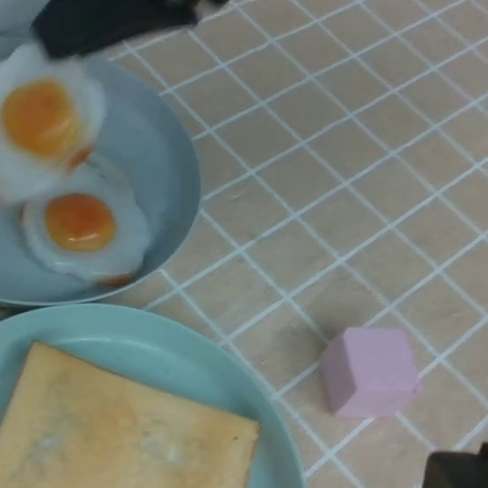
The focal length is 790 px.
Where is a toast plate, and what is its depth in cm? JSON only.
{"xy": [118, 336], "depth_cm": 39.8}
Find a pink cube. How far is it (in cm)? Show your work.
Position in the image: (368, 365)
Opposite edges: (324, 381), (415, 362)
Size in the image = sqrt((415 - 324)^2 + (381 - 362)^2) = 93 px
Physical size: about 4.6 cm
Distance from the camera = focal length * physical size / size in the image = 790 * 4.6 / 93 = 39.1 cm
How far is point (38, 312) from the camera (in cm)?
38.1
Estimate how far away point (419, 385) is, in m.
0.391
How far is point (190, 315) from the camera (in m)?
0.425
